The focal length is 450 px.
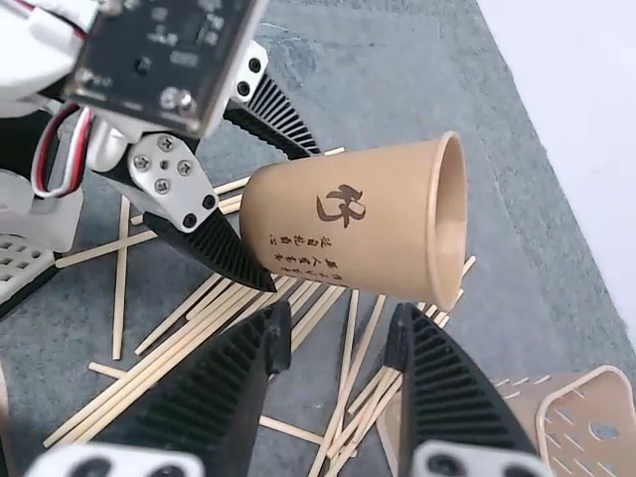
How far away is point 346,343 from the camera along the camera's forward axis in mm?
340

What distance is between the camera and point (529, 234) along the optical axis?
1.414 feet

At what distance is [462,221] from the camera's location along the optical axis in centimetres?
17.9

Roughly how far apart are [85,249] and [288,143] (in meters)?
0.181

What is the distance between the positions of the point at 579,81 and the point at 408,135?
0.747ft

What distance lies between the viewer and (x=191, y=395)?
3.61 inches

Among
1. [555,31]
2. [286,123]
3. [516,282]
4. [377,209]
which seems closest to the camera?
[377,209]

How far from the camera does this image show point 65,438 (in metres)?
0.264

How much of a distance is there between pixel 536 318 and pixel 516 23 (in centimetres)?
33.8

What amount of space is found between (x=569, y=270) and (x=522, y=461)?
41.5 centimetres

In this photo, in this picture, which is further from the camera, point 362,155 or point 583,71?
point 583,71

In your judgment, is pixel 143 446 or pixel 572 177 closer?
pixel 143 446

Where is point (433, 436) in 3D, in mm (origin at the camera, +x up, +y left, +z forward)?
(-36, -19, 82)

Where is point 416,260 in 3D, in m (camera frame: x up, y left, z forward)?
(-0.007, -0.028, 0.139)

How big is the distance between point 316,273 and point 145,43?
0.324 ft

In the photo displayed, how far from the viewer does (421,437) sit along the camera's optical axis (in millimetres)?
82

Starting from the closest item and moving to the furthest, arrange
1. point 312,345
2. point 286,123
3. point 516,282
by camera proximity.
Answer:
point 286,123 < point 312,345 < point 516,282

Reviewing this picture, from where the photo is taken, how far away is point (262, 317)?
0.121 metres

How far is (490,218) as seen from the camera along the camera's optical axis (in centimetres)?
42.1

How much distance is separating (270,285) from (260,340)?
8.8cm

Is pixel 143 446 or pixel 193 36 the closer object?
pixel 143 446

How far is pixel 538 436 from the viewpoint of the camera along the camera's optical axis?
0.712 feet

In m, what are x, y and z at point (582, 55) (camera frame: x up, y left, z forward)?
(0.197, -0.275, 0.482)
